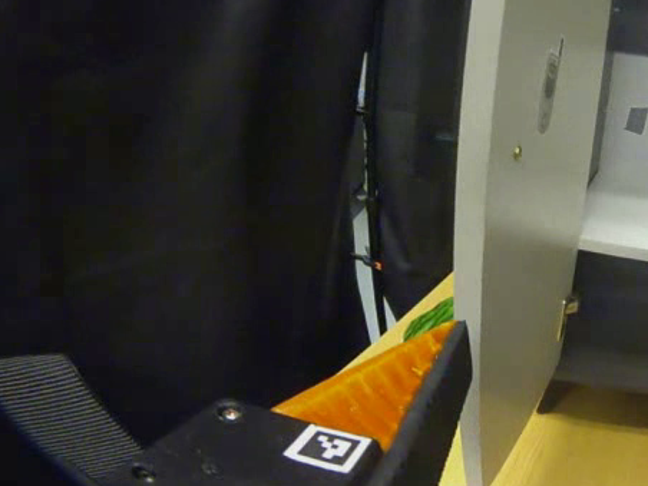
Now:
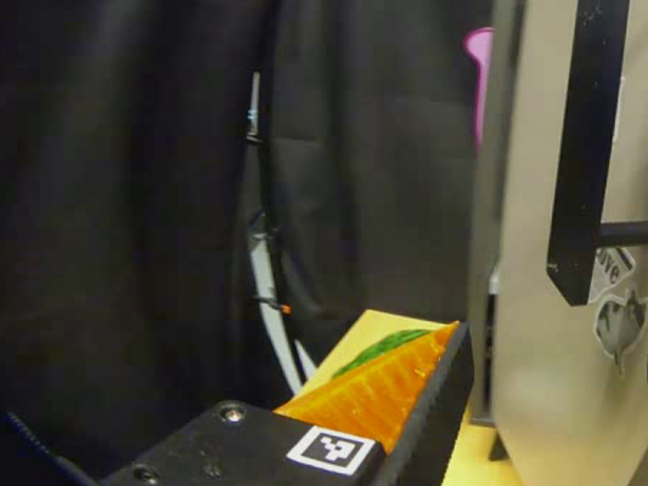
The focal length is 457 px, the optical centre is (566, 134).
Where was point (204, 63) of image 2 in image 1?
[316, 44]
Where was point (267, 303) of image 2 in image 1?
[361, 260]
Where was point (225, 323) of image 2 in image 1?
[321, 276]
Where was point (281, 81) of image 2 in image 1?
[388, 59]
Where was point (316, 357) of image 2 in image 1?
[394, 316]
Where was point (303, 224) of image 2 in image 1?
[402, 187]
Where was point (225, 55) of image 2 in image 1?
[336, 37]
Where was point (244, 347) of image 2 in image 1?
[335, 300]
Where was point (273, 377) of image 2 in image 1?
[357, 331]
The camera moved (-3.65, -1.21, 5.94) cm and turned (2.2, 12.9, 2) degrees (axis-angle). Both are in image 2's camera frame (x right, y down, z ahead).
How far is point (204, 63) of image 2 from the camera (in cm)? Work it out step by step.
In image 1: (316, 44)
Lens distortion: too large to triangulate
Estimated depth ≈ 46.6 cm
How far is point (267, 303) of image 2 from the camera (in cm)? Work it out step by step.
In image 1: (361, 260)
Lens distortion: too large to triangulate
Estimated depth ≈ 70.1 cm
